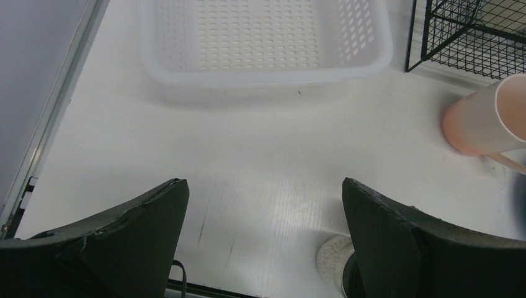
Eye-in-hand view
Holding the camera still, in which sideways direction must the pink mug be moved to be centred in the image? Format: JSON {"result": "left"}
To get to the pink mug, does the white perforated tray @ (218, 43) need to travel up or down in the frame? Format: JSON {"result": "down"}
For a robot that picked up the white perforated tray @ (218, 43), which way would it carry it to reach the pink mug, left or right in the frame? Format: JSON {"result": "right"}
